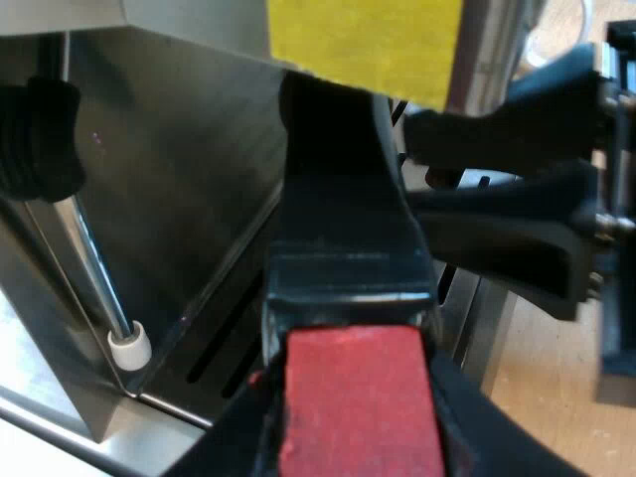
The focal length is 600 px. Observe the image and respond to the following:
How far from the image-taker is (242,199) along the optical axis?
282mm

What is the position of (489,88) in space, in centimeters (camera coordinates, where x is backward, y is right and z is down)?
(-8.0, 2.2, -2.2)

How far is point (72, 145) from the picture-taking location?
0.500 feet

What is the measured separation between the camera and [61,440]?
0.742 ft

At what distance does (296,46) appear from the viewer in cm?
8.5

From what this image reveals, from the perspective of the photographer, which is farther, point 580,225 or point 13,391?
point 13,391

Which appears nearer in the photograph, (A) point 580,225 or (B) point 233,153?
(A) point 580,225

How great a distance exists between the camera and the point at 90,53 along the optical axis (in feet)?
0.53

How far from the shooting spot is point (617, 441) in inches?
11.36

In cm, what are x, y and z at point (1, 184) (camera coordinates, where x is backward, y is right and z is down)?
(-14.2, -7.6, -1.6)

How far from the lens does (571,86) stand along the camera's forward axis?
0.757 ft

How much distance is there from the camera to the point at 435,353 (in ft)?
0.35

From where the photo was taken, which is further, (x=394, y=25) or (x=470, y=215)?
(x=470, y=215)

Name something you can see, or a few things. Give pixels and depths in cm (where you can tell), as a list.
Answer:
- steam wand (98, 268): 18.5 cm
- holder (348, 249)
- espresso machine (180, 179): 22.5 cm

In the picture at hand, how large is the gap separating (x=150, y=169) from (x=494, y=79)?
15.0cm

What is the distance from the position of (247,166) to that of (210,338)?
8.1 centimetres

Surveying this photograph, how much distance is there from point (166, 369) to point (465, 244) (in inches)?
5.00

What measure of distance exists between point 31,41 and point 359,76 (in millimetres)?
100
